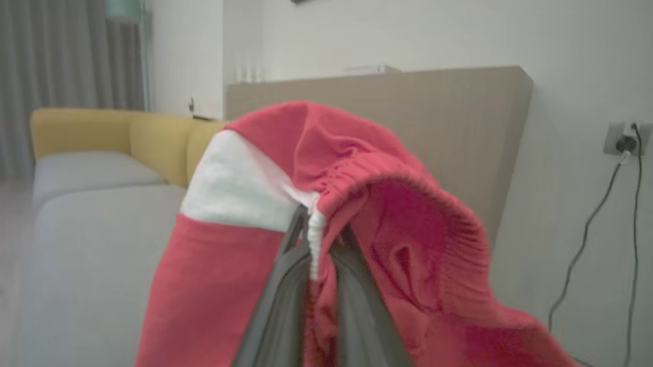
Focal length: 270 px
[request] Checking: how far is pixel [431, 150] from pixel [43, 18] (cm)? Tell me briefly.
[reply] Approximately 346.6 centimeters.
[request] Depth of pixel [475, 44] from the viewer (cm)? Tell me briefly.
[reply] 92.7 centimeters from the camera.
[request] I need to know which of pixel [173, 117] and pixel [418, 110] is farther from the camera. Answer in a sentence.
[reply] Pixel [173, 117] is the farther one.
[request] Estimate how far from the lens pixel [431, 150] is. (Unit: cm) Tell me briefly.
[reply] Estimated at 84.0 centimeters.
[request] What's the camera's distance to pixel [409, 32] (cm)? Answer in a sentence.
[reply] It's about 107.8 centimeters away.
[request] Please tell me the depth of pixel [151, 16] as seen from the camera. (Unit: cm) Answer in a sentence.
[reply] I'd estimate 244.6 centimeters.
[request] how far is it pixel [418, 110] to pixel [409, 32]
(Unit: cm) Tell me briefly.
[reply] Straight line: 43.4 centimeters.
